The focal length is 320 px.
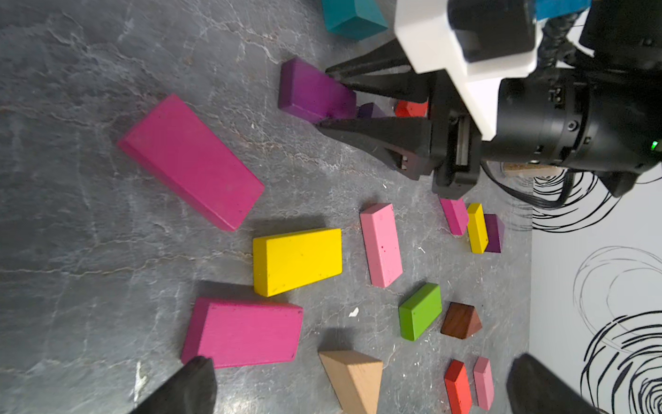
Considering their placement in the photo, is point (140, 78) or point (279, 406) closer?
point (140, 78)

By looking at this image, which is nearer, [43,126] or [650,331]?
[43,126]

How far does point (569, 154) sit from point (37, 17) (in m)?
0.26

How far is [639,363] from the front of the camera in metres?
0.59

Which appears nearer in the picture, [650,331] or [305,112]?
[305,112]

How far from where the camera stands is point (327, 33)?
0.23m

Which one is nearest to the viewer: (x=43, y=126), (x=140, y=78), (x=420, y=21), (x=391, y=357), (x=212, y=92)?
(x=420, y=21)

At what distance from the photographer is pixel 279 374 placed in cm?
20.4

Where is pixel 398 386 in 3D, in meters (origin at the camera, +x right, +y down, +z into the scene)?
(0.064, 0.156, 0.299)

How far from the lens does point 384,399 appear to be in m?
0.28

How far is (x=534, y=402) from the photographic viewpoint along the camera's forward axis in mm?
78

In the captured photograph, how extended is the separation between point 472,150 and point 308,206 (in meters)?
0.11

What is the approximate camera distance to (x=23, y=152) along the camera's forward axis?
0.12 m

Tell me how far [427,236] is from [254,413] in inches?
8.93

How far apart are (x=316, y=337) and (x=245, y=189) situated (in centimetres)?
11.5

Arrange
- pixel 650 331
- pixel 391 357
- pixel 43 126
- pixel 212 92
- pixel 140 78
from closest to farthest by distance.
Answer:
pixel 43 126, pixel 140 78, pixel 212 92, pixel 391 357, pixel 650 331

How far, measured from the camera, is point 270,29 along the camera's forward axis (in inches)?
7.65

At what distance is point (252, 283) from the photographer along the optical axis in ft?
0.62

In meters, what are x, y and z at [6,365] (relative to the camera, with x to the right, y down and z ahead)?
(-0.111, 0.050, 0.121)

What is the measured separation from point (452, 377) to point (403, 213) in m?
0.20

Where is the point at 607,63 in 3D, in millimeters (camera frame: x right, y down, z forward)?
(149, -73, 153)

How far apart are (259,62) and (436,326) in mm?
310

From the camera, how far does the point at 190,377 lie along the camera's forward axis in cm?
8.9
